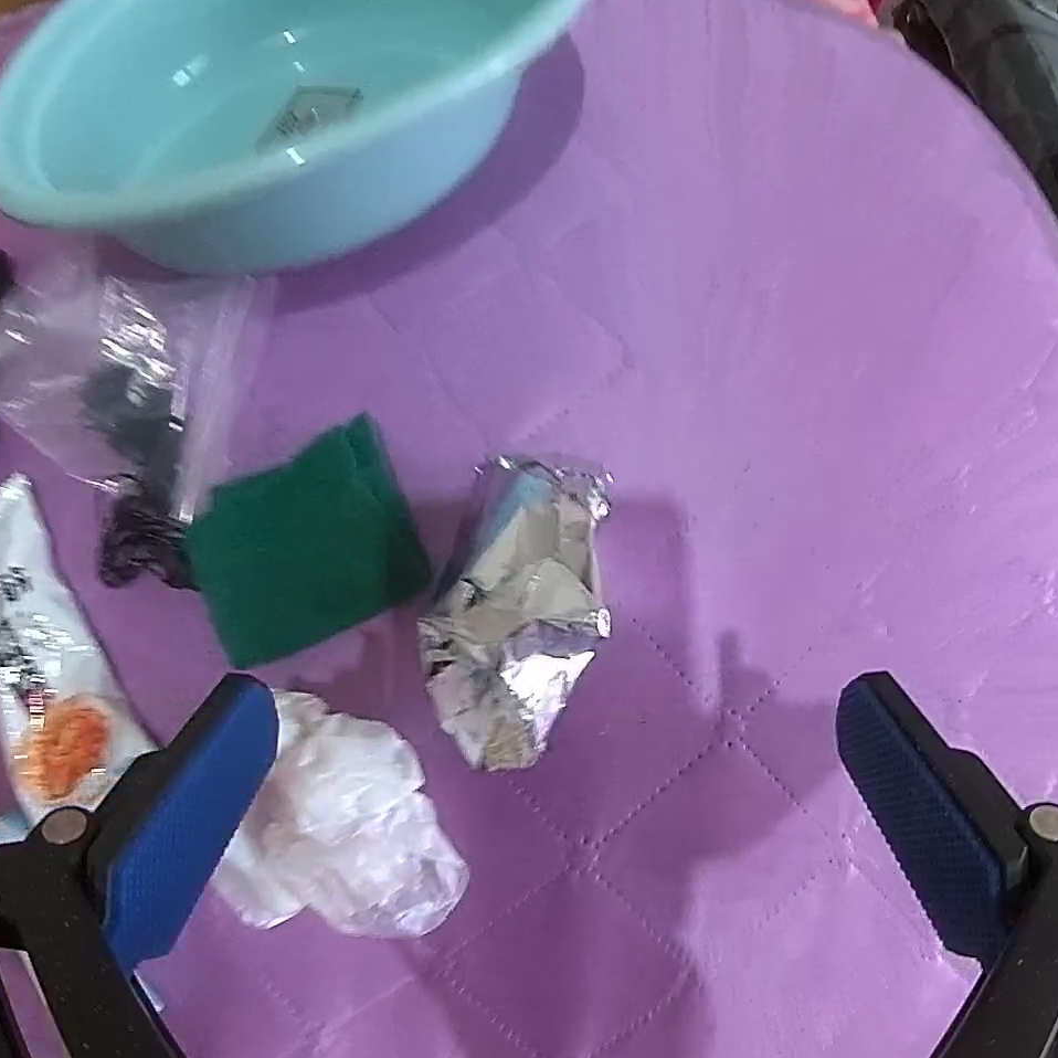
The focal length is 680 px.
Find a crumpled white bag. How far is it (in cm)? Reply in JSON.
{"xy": [345, 833], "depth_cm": 15.3}
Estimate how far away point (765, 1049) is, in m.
0.162
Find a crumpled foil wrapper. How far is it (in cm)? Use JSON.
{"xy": [521, 600], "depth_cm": 16.5}
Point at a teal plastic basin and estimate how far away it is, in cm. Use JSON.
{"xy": [276, 59], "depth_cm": 30.0}
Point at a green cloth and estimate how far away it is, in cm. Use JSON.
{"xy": [306, 546], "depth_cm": 20.8}
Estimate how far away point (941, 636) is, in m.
0.206
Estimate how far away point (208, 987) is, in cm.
16.7
